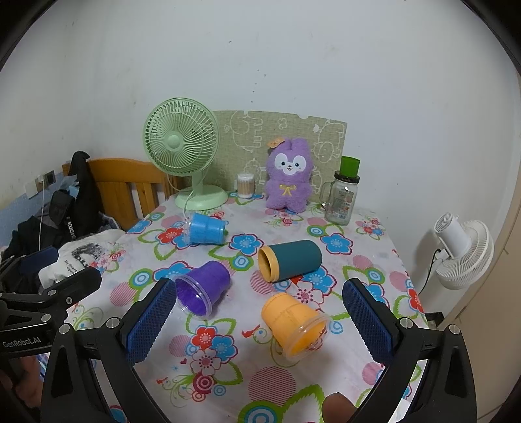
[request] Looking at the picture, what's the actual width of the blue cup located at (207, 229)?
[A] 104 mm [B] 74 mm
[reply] B
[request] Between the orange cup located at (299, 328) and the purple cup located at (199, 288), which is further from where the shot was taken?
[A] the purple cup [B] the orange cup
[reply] A
